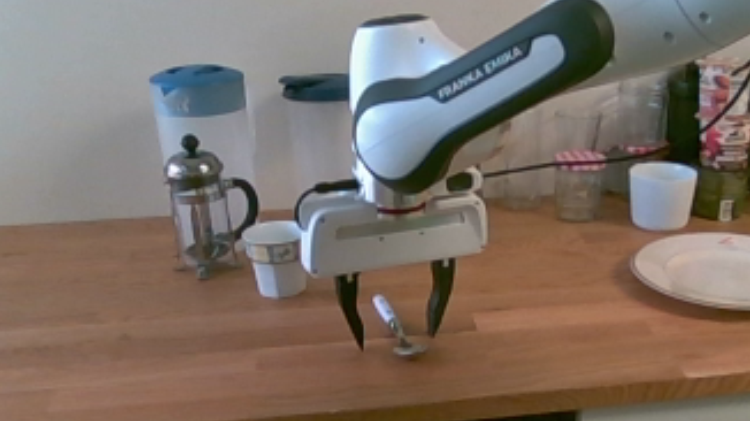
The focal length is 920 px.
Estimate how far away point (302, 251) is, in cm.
94.8
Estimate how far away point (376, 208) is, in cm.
94.4
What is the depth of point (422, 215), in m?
0.971
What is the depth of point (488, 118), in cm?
73.6
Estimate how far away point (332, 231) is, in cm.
93.4
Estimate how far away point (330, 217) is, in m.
0.926
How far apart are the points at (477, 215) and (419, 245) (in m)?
0.070
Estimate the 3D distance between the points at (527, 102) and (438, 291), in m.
0.348
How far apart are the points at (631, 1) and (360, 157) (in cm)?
26.5
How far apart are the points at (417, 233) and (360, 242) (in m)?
0.063
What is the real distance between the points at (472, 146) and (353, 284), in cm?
23.8
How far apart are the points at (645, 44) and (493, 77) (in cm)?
11.9
